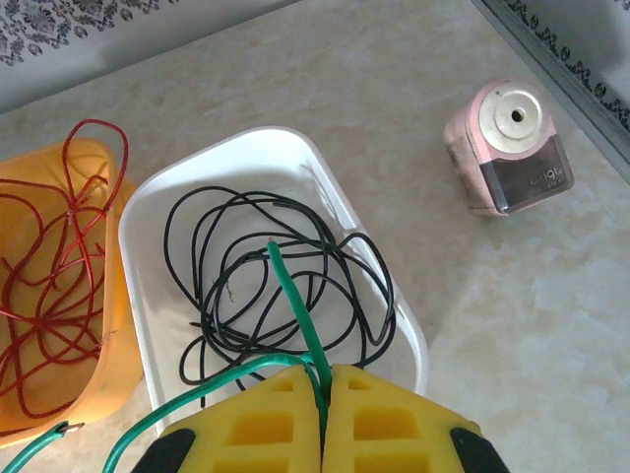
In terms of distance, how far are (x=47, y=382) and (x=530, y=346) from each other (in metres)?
0.37

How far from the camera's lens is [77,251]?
0.36 m

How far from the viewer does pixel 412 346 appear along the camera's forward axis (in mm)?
225

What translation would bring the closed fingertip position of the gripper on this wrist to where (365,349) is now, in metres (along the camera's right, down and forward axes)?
(0.036, 0.043, 0.188)

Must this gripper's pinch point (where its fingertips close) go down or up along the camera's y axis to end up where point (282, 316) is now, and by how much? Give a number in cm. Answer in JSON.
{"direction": "down", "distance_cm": 2.4}

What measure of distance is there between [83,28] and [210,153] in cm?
30.3

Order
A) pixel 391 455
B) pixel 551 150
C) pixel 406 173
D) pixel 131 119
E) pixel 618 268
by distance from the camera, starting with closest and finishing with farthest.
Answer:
1. pixel 391 455
2. pixel 551 150
3. pixel 618 268
4. pixel 406 173
5. pixel 131 119

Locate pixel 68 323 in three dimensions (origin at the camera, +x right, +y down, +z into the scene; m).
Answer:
(-0.213, 0.071, 0.331)

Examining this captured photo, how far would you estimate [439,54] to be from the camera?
0.40 meters

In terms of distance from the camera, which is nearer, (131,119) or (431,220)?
(431,220)

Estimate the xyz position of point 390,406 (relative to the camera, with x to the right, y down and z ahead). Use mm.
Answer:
(14, 31, 71)

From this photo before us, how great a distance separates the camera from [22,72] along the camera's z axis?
47.7 cm

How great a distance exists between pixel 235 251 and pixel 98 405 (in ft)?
0.49

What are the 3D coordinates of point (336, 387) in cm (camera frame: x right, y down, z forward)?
(0.4, 3.0, 7.8)

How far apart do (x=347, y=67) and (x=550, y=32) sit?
9.03 inches

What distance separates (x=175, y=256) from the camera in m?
0.33

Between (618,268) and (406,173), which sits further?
(406,173)

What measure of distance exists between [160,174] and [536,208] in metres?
0.30

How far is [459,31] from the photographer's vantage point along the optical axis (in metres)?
0.41

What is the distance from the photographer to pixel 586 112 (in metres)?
0.35

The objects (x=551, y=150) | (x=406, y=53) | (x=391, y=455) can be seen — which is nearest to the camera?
(x=391, y=455)

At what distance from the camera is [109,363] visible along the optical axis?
0.822 feet

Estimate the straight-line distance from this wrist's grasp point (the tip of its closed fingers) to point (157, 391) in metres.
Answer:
0.18

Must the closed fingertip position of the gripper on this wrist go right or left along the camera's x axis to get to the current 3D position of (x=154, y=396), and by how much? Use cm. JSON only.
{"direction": "left", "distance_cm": 9.8}

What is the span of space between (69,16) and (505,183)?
50.3 centimetres

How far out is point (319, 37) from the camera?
1.453 feet

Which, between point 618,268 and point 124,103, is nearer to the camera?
point 618,268
